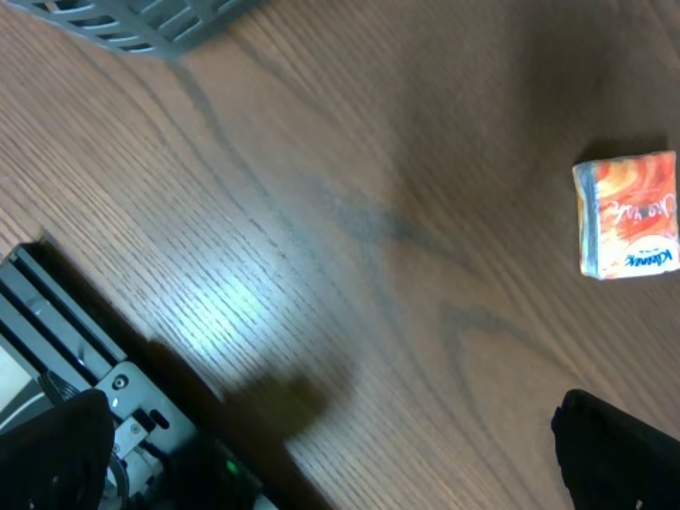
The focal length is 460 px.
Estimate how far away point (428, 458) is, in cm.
32.1
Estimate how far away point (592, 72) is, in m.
0.30
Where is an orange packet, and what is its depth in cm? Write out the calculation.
Location: (626, 184)
Endpoints: (623, 158), (633, 275)
Span in the image = sqrt((633 - 623)**2 + (275 - 158)**2) = 117 px
Actual span ~ 7.1 cm
Distance = focal length * actual span / span in the image = 460 * 7.1 / 117 = 27.9 cm
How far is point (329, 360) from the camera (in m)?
0.32
